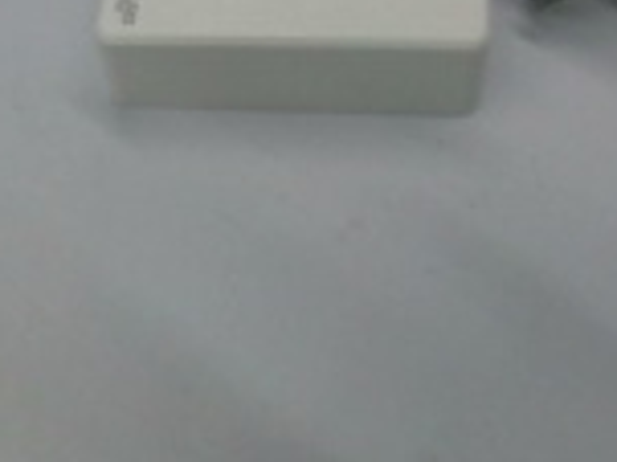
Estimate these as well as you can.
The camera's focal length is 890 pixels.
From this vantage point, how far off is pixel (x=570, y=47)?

8.7 in

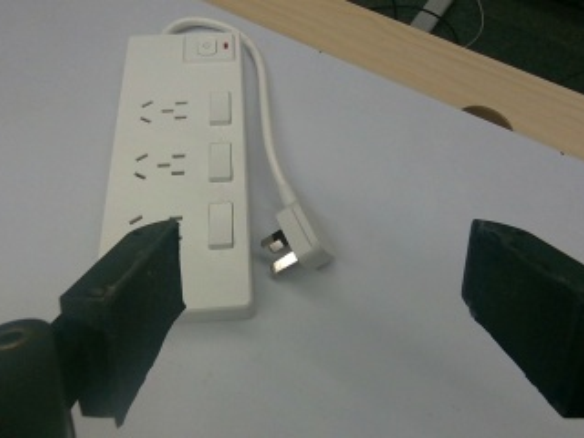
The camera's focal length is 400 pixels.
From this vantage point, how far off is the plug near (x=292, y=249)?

8.7 in

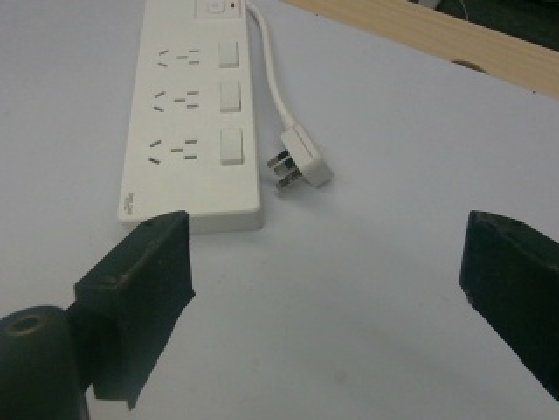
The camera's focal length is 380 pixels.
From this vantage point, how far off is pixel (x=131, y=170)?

9.6 in

